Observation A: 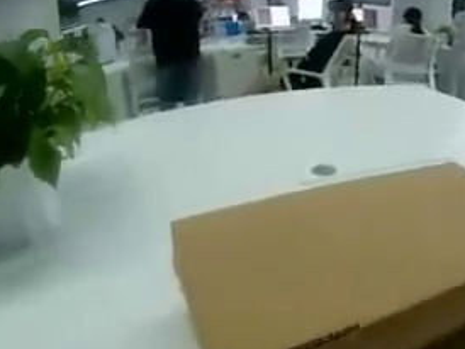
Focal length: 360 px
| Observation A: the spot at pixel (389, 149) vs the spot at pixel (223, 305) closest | the spot at pixel (223, 305) |
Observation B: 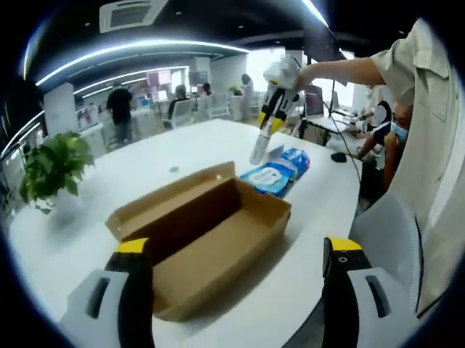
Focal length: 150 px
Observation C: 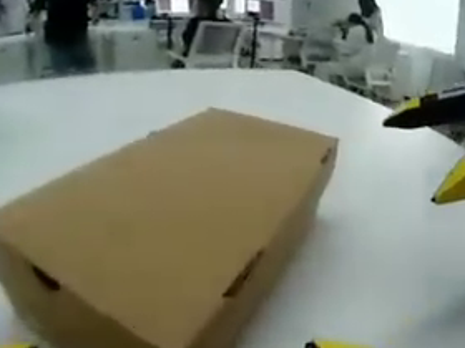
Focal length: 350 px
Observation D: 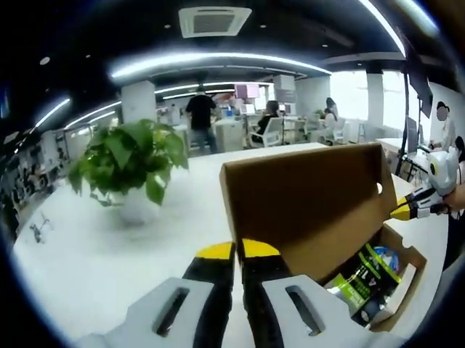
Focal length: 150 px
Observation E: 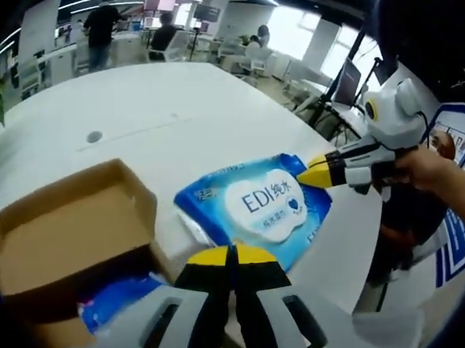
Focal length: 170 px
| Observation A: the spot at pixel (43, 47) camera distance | 0.4 m |
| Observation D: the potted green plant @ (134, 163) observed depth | 0.3 m |
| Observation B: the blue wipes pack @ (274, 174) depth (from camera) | 0.5 m |
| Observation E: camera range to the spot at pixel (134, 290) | 0.1 m |
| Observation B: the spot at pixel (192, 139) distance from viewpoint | 0.9 m |
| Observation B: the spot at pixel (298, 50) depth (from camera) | 3.5 m |
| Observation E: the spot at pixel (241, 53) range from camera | 3.0 m |
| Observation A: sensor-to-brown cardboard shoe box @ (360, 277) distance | 0.2 m |
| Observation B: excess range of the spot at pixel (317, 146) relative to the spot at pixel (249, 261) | 0.6 m |
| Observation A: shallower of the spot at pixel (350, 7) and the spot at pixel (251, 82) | the spot at pixel (350, 7) |
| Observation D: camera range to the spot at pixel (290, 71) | 4.9 m |
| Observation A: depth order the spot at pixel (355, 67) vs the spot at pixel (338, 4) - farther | the spot at pixel (355, 67) |
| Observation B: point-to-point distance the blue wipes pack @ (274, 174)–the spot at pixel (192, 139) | 0.6 m |
